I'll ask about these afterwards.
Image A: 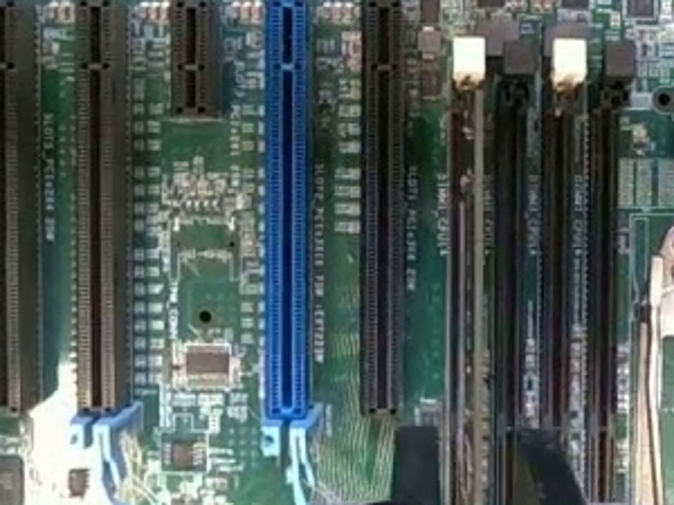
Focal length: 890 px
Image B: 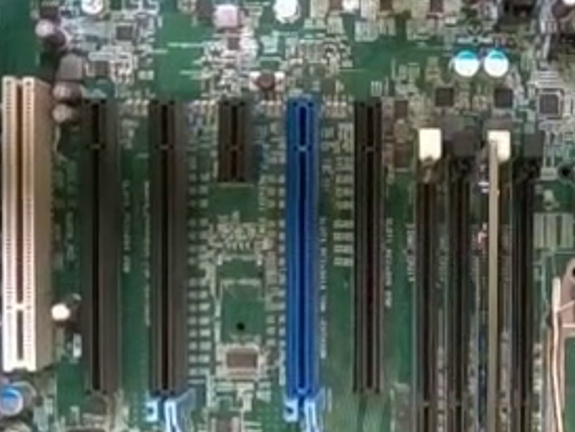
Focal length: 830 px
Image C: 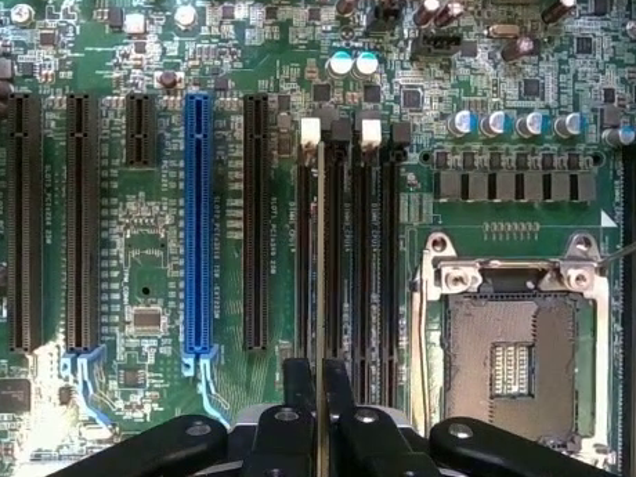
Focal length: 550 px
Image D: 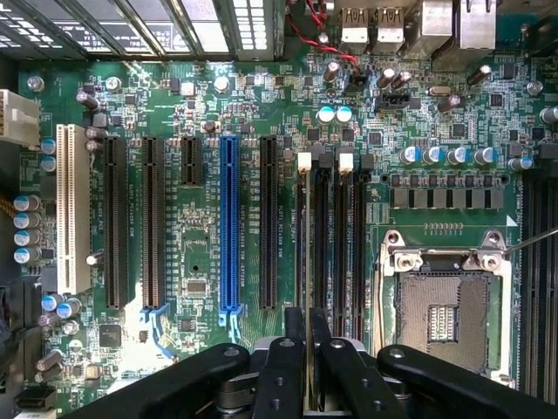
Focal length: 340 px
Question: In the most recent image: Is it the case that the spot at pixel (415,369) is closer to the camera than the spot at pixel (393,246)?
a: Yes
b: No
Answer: a: Yes

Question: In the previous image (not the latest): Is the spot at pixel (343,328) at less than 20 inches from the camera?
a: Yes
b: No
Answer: a: Yes

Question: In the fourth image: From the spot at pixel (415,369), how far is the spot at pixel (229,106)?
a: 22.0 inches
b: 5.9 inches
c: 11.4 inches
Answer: b: 5.9 inches

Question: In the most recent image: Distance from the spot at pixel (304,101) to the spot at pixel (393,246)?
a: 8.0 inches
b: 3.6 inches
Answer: b: 3.6 inches

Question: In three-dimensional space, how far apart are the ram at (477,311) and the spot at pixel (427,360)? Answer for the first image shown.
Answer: 0.6 inches

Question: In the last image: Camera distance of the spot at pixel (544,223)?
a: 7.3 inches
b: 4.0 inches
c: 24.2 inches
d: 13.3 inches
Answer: a: 7.3 inches

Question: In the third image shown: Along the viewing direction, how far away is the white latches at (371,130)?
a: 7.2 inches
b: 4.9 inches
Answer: a: 7.2 inches

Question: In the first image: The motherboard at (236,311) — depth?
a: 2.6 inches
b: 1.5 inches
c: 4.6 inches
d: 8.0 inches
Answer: d: 8.0 inches

